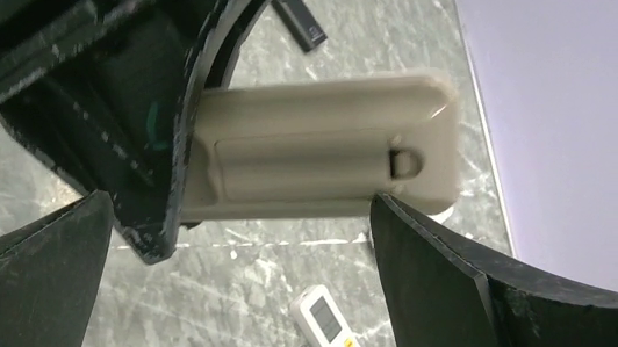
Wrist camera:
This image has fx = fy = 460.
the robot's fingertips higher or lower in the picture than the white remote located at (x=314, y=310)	higher
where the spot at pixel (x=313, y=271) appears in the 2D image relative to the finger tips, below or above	below
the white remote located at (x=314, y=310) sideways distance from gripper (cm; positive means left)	-6
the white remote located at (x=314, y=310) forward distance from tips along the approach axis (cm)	7
